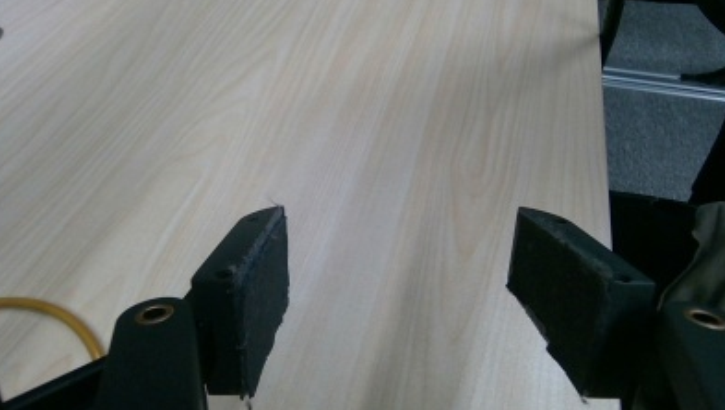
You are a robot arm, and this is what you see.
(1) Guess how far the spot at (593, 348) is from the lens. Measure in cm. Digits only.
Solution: 7.2
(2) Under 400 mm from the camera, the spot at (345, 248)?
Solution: yep
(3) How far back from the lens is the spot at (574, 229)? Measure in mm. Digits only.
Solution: 87
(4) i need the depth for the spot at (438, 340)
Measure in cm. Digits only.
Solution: 17.7
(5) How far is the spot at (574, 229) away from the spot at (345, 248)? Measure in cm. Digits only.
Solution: 13.4
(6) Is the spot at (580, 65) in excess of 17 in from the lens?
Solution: nope
